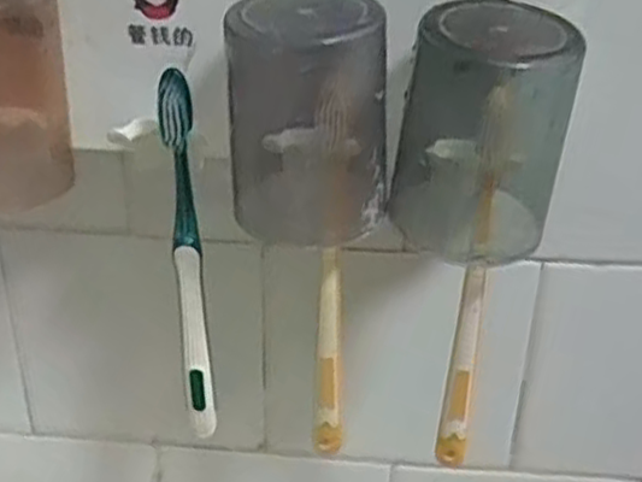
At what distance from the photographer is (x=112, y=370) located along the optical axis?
531 mm

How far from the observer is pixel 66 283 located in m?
0.504

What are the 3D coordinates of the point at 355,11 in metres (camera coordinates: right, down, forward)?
(0.013, -0.082, 0.311)

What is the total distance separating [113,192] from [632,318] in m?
0.296

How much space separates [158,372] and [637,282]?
0.284 metres

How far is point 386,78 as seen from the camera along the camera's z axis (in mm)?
322

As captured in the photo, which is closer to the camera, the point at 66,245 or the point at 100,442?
the point at 66,245

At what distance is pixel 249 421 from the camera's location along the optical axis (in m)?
0.549

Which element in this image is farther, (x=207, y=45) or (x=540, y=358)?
(x=540, y=358)

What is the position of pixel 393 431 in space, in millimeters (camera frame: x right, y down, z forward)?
(45, 118, 537)

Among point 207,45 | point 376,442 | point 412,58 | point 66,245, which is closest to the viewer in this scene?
point 412,58

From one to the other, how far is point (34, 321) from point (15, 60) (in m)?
0.207

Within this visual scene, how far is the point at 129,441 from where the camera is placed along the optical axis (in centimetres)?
55.5

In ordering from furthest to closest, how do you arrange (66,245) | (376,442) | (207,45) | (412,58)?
(376,442), (66,245), (207,45), (412,58)

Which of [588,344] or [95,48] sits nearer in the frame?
[95,48]

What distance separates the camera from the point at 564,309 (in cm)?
49.0

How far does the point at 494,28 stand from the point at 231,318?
271mm

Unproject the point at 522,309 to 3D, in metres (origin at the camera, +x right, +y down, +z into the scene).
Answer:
(0.114, 0.039, 0.493)

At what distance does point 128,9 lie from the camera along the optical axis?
0.344m

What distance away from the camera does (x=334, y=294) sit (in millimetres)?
371

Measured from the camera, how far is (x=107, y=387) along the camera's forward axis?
0.538 m

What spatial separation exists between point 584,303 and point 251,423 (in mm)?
218

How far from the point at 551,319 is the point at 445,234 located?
157 millimetres
